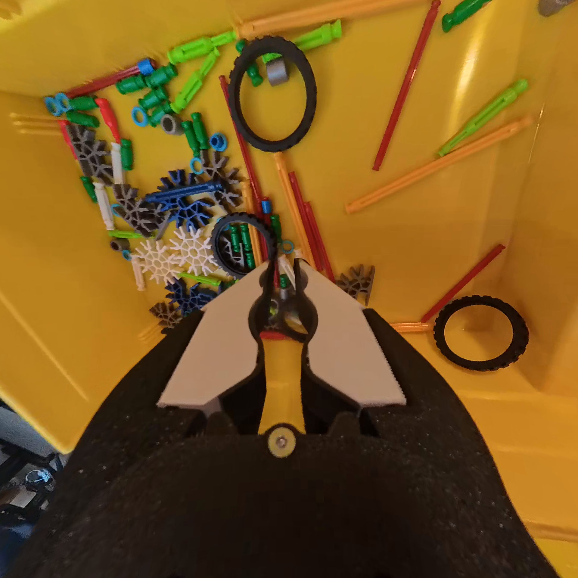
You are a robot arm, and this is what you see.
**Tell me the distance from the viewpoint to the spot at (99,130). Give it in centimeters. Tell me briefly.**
15.2 cm.

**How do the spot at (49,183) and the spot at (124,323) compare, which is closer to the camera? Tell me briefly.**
Should be the spot at (49,183).

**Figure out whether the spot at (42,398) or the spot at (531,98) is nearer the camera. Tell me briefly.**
Looks like the spot at (531,98).

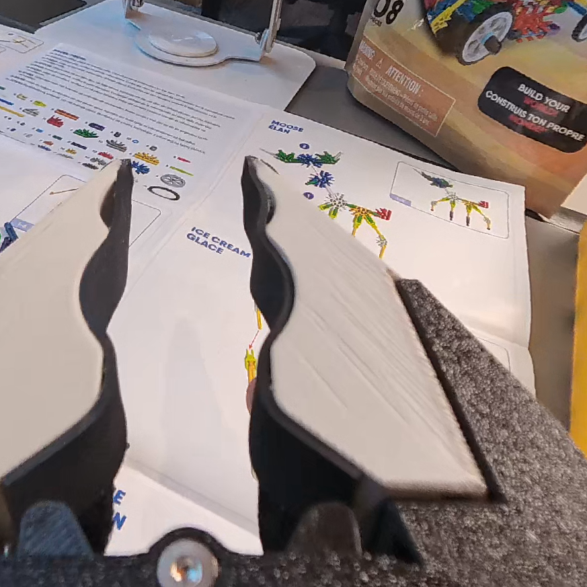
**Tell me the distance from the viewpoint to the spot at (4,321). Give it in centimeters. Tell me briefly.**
7.9 cm.

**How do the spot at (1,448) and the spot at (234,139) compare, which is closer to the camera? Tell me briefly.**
Should be the spot at (1,448).

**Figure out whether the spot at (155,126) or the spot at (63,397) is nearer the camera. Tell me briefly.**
Looks like the spot at (63,397).

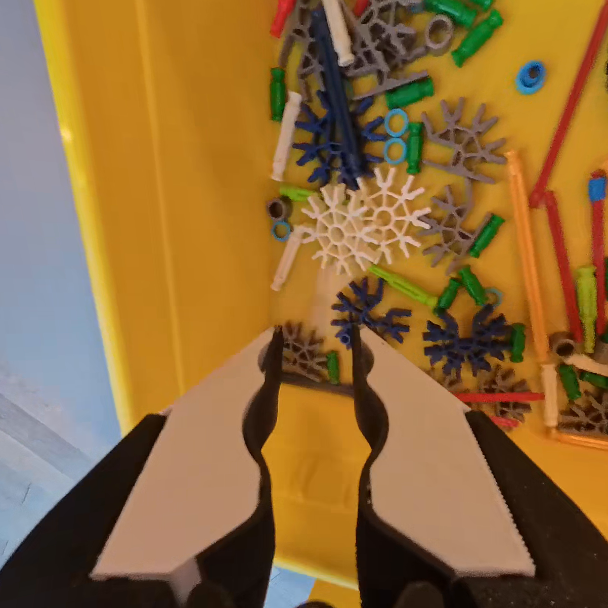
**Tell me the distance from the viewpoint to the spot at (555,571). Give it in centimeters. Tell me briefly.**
5.5 cm.

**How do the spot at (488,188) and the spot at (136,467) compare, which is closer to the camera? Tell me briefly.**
Should be the spot at (136,467).

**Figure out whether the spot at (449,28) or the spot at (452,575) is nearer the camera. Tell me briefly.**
Looks like the spot at (452,575).

